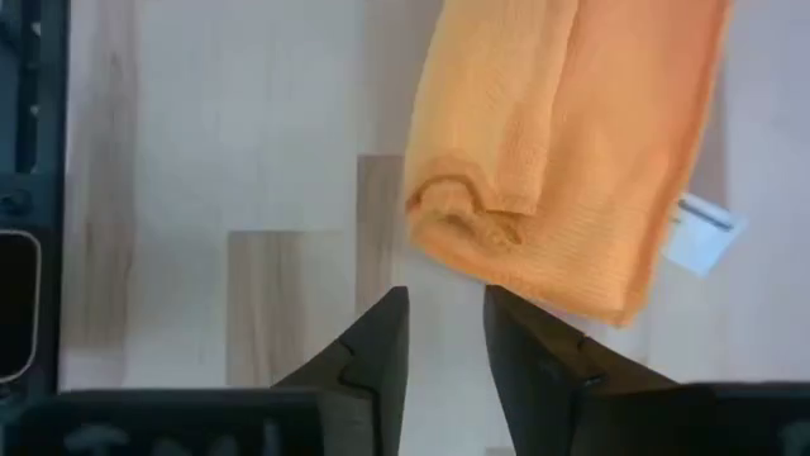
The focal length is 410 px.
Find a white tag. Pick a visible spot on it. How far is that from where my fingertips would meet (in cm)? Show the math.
Where the fingertips would meet: pixel (445, 300), depth ≈ 10.9 cm
White tag: pixel (703, 234), depth ≈ 14.3 cm
Ahead = object depth - fingertip depth = 14.3 - 10.9 = 3.4 cm
Right of the fingertips ≈ 9.4 cm
Down from the fingertips ≈ -1.7 cm
Distance = √(ahead² + right² + down²) = √(3.4² + 9.4² + (-1.7)²) = 10.1 cm
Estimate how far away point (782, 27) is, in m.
0.146
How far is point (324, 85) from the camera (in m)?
0.139
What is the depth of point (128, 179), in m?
0.136
